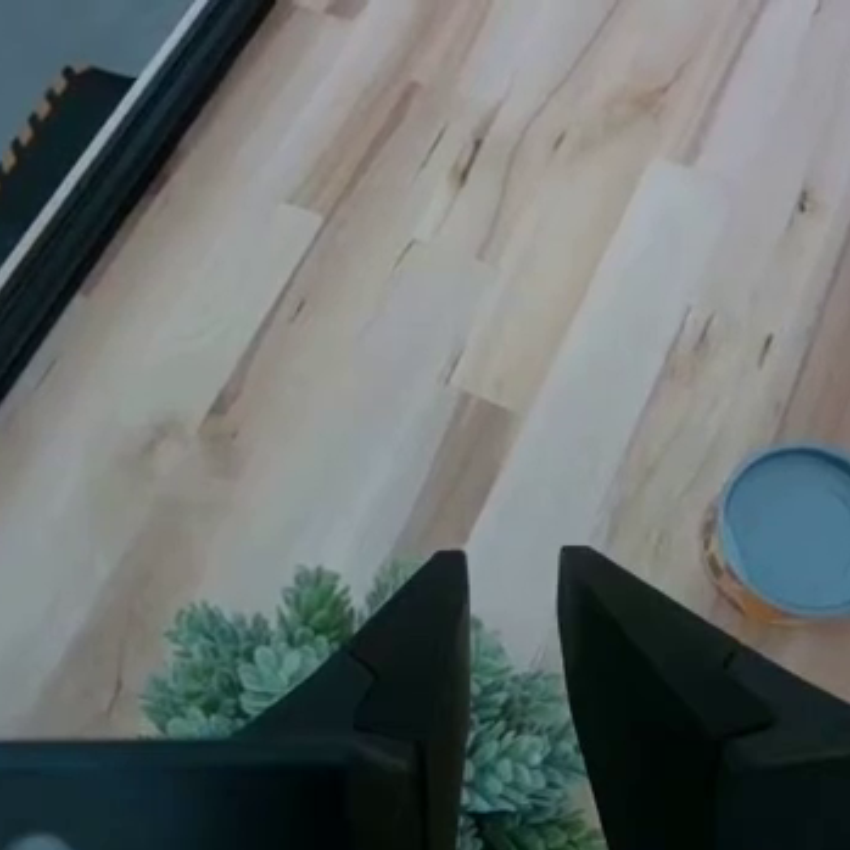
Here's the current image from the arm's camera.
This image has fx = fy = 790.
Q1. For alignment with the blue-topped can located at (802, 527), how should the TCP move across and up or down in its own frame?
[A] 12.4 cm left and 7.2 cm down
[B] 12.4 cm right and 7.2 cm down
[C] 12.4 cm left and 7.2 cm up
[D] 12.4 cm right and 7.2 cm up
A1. [B] 12.4 cm right and 7.2 cm down

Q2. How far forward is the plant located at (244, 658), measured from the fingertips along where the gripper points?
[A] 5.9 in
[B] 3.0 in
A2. [B] 3.0 in

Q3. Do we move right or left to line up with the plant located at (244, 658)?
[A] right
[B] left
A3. [B] left

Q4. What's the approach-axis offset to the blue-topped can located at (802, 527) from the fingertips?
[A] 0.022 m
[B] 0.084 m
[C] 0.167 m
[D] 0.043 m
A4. [C] 0.167 m

